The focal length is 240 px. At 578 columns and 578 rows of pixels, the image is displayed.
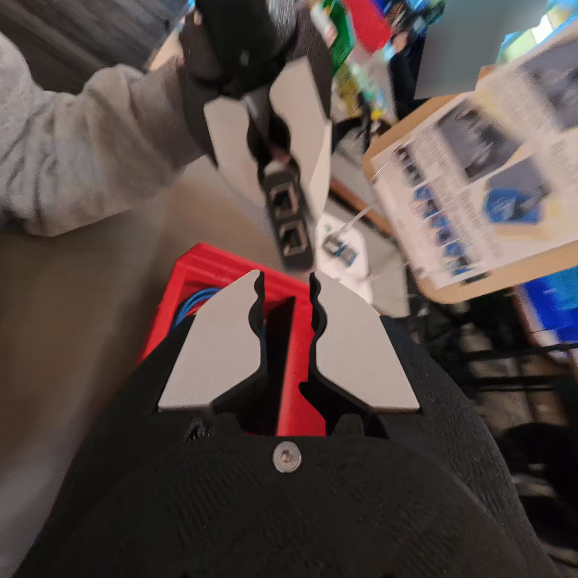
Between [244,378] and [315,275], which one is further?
[315,275]

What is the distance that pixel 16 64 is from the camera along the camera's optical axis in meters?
0.200

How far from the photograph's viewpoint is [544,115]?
1.150 feet

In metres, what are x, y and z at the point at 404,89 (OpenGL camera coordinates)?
(0.753, 1.295, -1.577)

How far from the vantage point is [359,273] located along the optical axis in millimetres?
609

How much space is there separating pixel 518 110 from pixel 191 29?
0.468m

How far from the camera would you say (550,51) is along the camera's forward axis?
34.6cm

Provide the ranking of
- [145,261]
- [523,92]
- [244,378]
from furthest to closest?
1. [523,92]
2. [145,261]
3. [244,378]

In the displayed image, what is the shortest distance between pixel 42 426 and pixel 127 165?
264mm

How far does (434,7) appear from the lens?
193.1 cm

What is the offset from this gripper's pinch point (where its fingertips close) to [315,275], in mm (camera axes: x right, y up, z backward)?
(14, -2, 25)

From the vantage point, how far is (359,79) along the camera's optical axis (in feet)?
2.722

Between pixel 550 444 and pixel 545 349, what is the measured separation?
48.4 centimetres

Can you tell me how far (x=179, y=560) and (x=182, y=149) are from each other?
282 millimetres

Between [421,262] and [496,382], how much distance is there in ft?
5.595

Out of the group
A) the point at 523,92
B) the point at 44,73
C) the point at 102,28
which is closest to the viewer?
the point at 523,92

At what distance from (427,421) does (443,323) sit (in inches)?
97.66

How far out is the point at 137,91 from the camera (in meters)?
0.210

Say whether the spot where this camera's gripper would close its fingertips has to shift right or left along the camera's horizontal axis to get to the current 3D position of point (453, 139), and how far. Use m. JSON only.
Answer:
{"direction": "right", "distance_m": 0.275}

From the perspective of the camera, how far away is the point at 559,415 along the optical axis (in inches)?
43.81

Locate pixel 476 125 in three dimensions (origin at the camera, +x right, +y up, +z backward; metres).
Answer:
(0.300, 0.261, -0.388)

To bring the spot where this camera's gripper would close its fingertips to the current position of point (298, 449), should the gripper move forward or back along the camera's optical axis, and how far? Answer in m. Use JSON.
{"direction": "back", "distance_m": 0.093}

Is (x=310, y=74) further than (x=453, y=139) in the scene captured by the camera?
No

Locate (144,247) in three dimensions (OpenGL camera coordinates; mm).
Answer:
(-203, 58, -340)

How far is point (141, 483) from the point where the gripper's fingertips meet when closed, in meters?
0.112

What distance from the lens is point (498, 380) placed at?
61.63 inches
